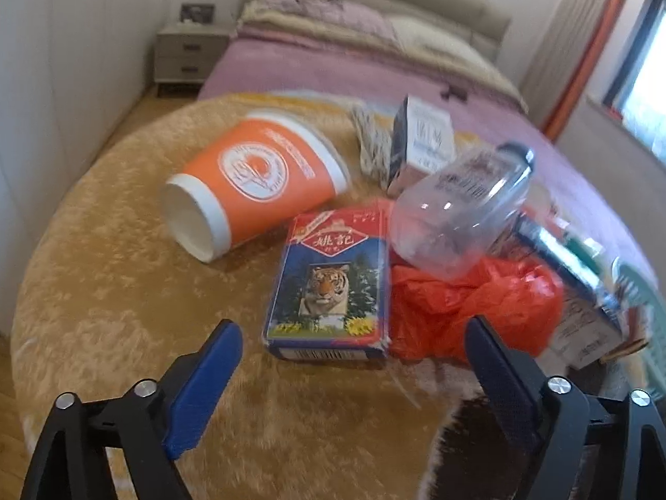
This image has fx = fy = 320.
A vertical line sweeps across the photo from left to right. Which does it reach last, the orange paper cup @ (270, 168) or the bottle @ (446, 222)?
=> the bottle
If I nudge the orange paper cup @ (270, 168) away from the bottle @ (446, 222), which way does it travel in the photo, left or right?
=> left
